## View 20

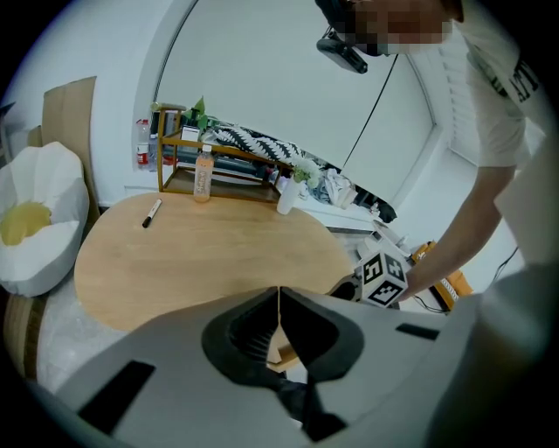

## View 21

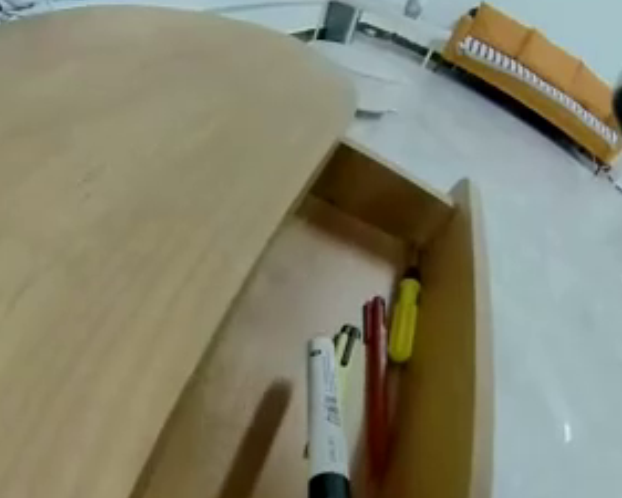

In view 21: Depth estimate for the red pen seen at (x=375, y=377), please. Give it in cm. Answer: 23.3
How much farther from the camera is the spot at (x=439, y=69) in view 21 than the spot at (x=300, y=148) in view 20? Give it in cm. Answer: 184.1
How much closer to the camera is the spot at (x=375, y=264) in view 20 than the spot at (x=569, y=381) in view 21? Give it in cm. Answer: 55.7
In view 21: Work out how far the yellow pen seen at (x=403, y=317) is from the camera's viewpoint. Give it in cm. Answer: 27.0
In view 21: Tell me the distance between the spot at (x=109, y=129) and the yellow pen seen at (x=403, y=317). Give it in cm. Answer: 24.2
